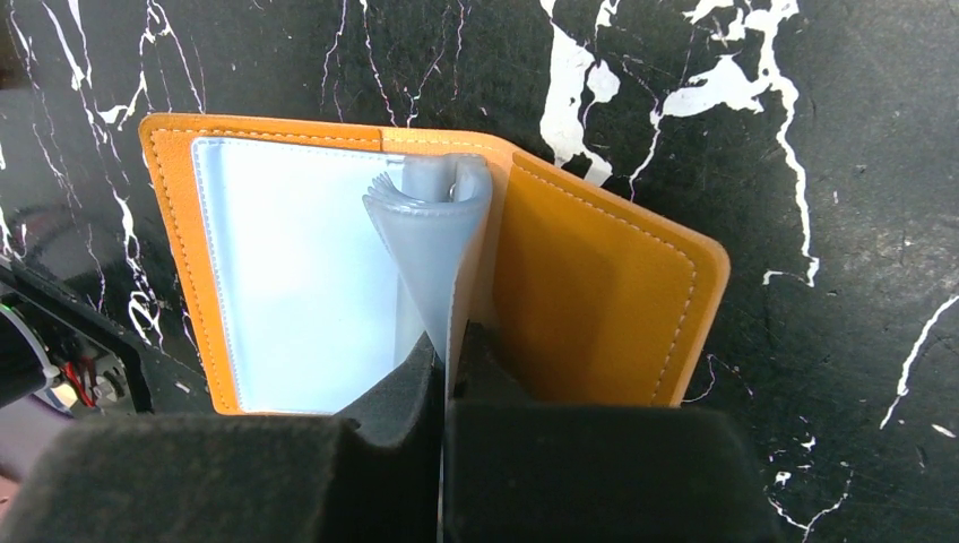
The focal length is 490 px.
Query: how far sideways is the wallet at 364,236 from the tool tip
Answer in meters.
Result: 0.02 meters left
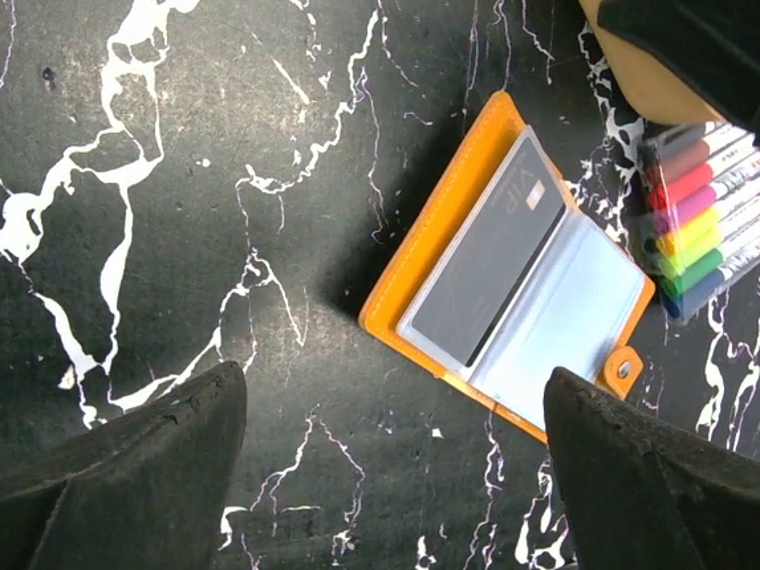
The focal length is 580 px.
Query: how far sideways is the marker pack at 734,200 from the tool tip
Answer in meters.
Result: 0.18 meters right
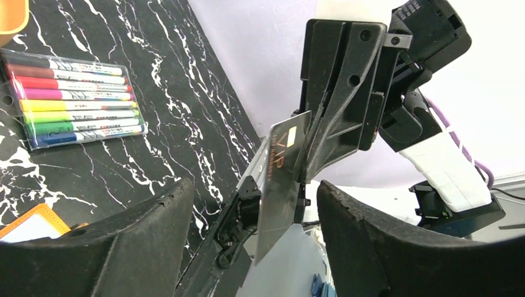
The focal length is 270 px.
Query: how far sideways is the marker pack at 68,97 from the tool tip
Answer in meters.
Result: 0.21 meters left
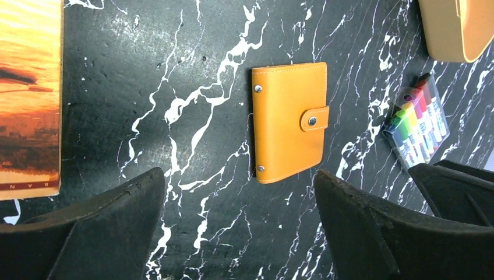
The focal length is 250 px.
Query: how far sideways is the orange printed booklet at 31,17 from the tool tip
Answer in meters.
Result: 0.10 meters left
